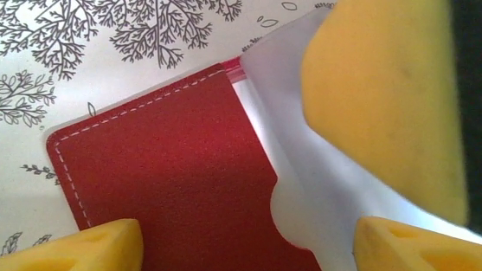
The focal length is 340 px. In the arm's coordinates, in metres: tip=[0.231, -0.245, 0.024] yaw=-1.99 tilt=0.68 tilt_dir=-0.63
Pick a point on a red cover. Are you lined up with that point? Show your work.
Red cover: at (173, 160)
Spot straight below the gripper: (243, 228)
Offset right in the picture ≈ -0.021 m
Offset up in the picture ≈ 0.021 m
Picture right, in the arm's axes = (cos(yaw), sin(yaw)) = (cos(-1.99), sin(-1.99)) = (-0.407, -0.913)
Picture up, in the arm's axes = (-sin(yaw), cos(yaw)) = (0.913, -0.407)
Move = offset right * picture right + offset up * picture up = -0.021 * (-0.407, -0.913) + 0.021 * (0.913, -0.407) = (0.028, 0.011) m
Goal = tip + move = (0.231, -0.245) + (0.028, 0.011) = (0.259, -0.234) m
Length of the move = sqrt(0.028^2 + 0.011^2) = 0.030 m
Lined up (within 0.02 m)? 0.030 >= 0.02, so no
